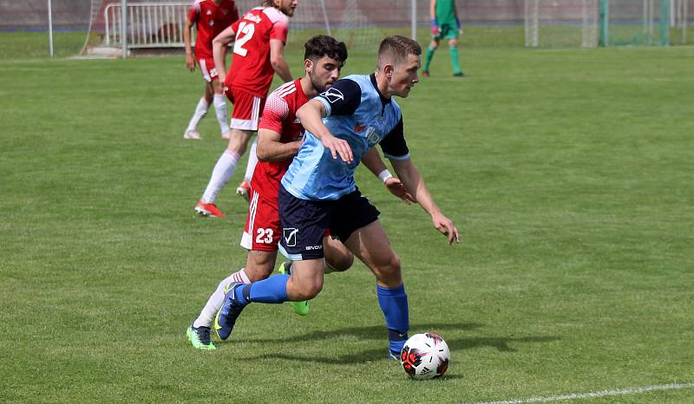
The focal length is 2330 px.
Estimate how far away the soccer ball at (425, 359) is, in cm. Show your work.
Endpoints: (400, 356), (450, 356)
Real size ≈ 28.3 cm
Size in the image = 450 - 400 = 50 px
Depth = focal length · real size / size in the image = 2330 · 28.3 / 50 = 1318.8 cm
